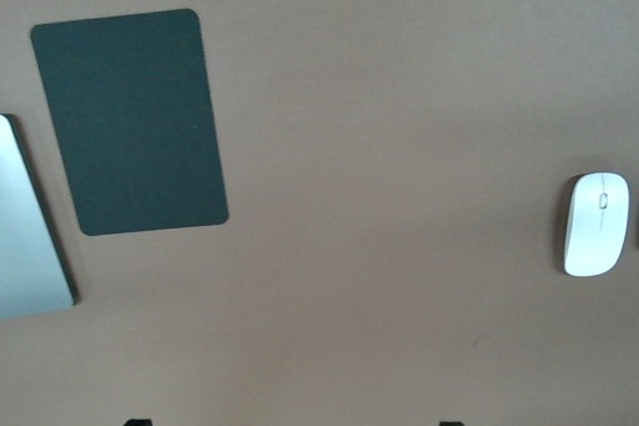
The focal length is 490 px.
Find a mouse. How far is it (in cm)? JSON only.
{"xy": [598, 224], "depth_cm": 49.6}
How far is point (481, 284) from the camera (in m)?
0.54
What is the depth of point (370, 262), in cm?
53.5
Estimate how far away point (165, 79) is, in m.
0.47
